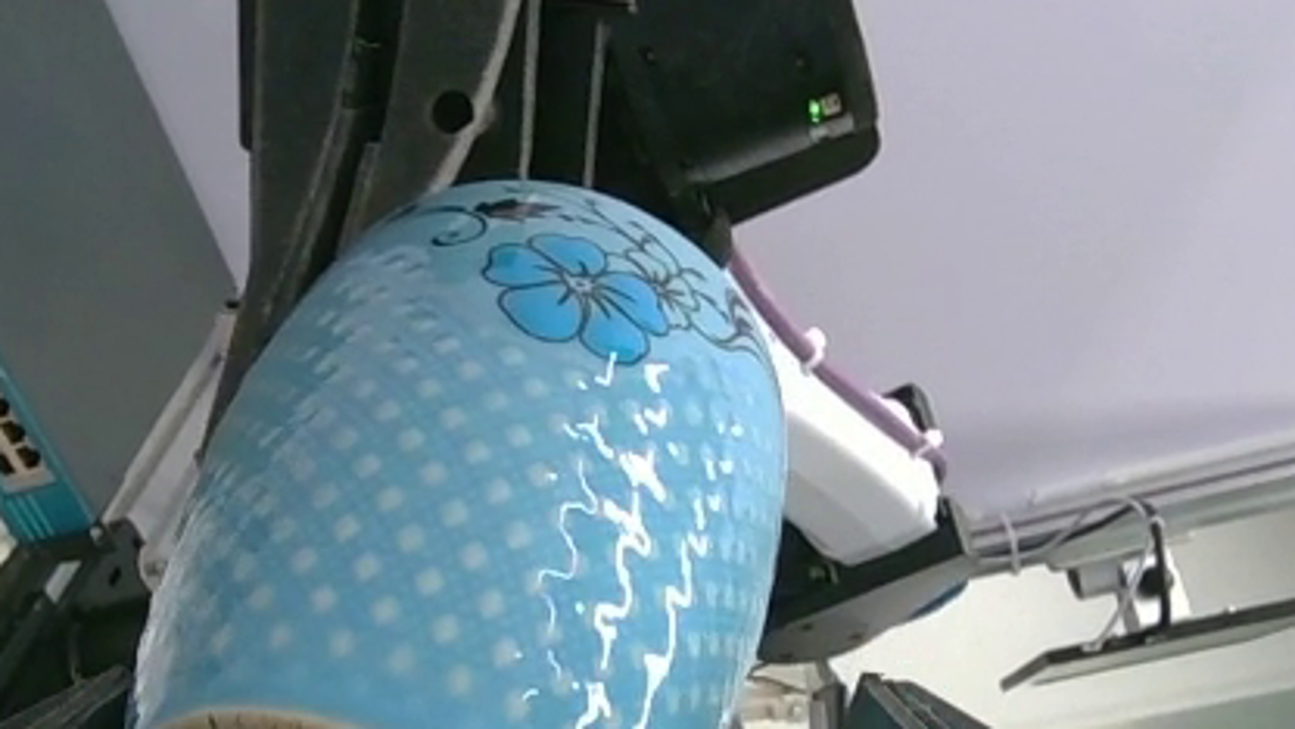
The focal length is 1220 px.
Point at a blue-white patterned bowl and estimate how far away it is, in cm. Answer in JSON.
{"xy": [459, 615], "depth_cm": 11.2}
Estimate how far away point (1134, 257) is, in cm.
79.9
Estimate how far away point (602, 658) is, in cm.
11.7
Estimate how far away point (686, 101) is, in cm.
30.0
